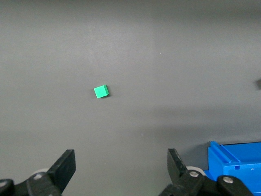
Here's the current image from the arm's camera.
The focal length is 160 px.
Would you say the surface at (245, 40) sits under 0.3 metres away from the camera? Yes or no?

no

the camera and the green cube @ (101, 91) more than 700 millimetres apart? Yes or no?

no

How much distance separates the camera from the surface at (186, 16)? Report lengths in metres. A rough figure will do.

Estimated at 0.50 metres.

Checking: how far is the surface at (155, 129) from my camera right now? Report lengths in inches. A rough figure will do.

Looks like 23 inches.

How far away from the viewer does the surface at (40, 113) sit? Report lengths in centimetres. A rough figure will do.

The depth is 58 centimetres.

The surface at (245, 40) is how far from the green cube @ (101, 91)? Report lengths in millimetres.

It comes to 495 millimetres.

